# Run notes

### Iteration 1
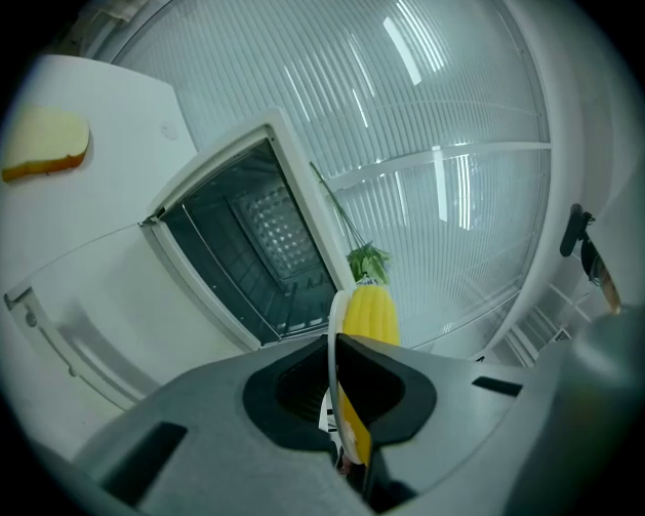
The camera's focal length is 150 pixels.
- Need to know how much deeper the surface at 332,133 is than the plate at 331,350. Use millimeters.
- roughly 254 millimeters

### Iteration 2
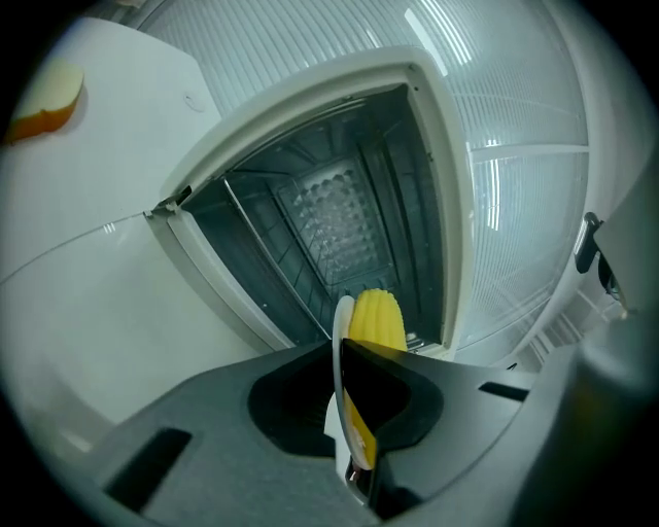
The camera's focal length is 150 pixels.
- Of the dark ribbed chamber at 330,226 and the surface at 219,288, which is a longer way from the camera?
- the dark ribbed chamber at 330,226
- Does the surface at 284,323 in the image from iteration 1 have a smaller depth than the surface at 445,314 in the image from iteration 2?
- no
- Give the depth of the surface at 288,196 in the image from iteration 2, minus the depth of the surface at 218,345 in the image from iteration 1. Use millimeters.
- 74 millimeters

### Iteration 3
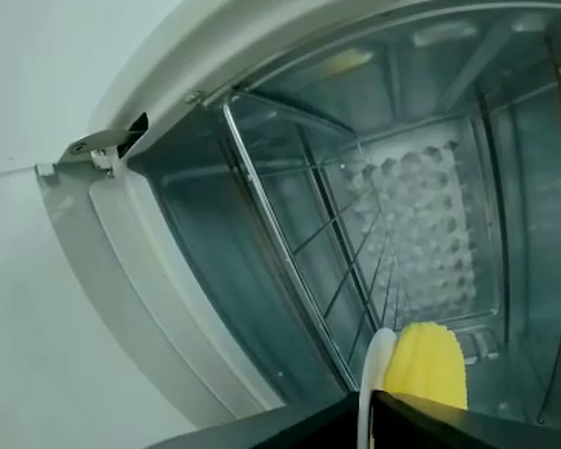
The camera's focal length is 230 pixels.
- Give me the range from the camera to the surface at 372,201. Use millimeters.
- roughly 292 millimeters
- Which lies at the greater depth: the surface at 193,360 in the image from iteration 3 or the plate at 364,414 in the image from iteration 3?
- the surface at 193,360 in the image from iteration 3
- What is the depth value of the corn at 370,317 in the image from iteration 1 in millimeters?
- roughly 119 millimeters
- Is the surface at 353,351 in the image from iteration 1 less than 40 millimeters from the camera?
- no
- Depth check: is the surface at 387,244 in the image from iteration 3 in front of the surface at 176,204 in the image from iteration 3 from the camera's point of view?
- no
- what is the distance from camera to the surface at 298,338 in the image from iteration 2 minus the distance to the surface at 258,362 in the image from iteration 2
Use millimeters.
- roughly 153 millimeters
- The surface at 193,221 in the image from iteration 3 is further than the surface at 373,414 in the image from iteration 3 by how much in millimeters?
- roughly 50 millimeters
